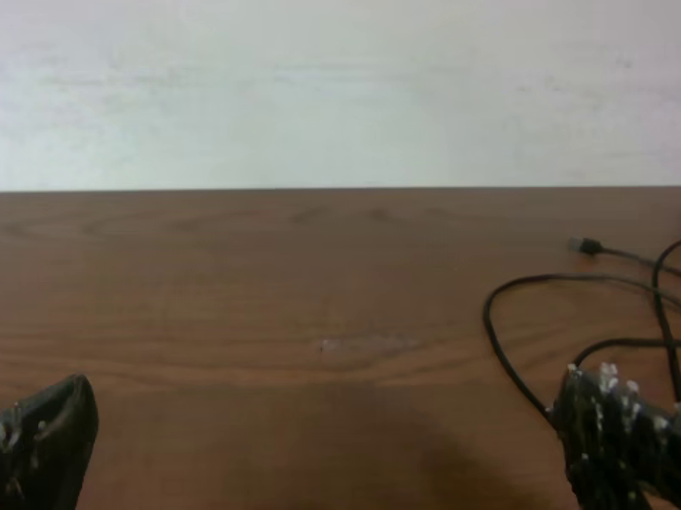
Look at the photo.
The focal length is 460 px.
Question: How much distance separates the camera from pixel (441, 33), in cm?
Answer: 53.5

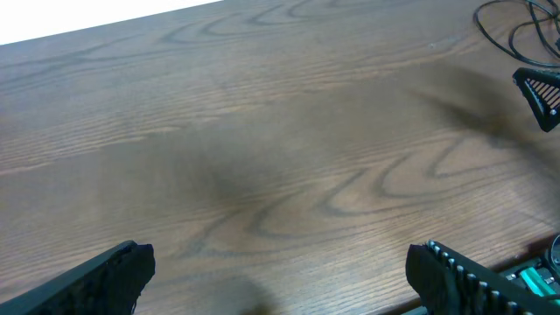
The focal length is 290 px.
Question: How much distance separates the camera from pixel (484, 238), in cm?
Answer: 42.3

